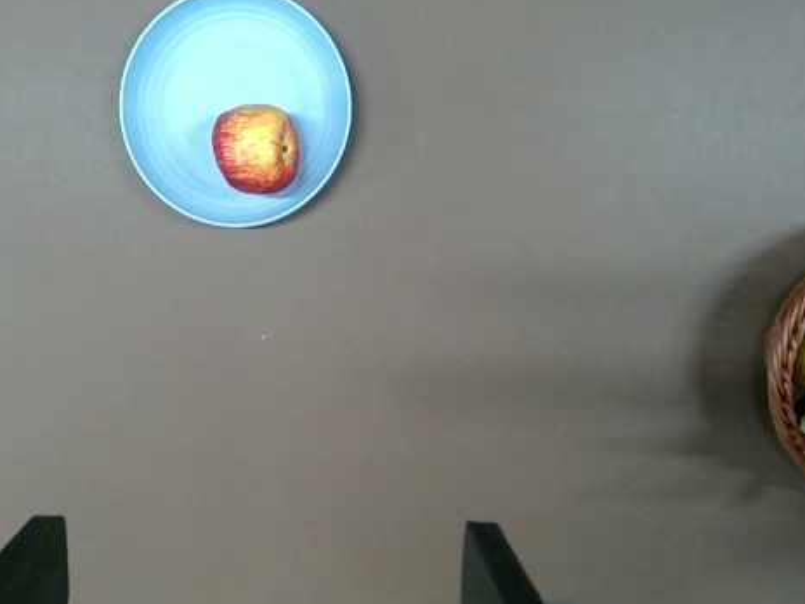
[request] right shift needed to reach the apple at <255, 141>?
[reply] no
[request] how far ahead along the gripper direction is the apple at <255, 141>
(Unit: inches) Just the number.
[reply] 14.7
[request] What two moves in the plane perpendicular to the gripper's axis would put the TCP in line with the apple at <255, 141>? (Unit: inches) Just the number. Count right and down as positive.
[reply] -1.3, -6.2
